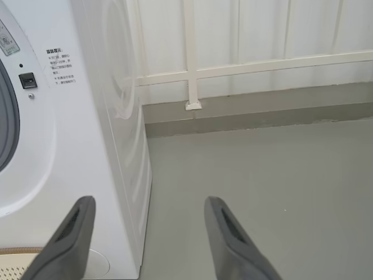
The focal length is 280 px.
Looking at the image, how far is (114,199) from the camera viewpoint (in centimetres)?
45.9

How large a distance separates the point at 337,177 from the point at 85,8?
0.805m

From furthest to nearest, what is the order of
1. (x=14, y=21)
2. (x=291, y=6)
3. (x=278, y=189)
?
(x=291, y=6) → (x=278, y=189) → (x=14, y=21)

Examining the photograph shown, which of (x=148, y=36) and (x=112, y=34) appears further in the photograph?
(x=148, y=36)

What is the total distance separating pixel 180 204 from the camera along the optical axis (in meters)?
0.799

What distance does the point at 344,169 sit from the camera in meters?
0.895

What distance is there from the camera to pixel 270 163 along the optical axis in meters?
0.954

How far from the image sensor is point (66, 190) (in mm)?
444

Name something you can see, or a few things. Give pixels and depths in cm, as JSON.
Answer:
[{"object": "white railing", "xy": [287, 59], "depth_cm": 118.7}]

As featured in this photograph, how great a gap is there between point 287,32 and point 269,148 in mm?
457

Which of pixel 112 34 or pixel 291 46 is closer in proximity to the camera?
pixel 112 34

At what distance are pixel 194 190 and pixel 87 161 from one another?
19.16 inches

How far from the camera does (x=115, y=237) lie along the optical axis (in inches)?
19.67

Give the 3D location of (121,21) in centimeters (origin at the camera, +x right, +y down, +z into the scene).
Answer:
(-14.0, -25.0, 58.7)

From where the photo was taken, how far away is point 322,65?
1219 mm

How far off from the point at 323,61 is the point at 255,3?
34.1 cm

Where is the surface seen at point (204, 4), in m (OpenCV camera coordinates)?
(0.060, -0.503, 1.087)

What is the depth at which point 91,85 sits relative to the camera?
37.4 centimetres
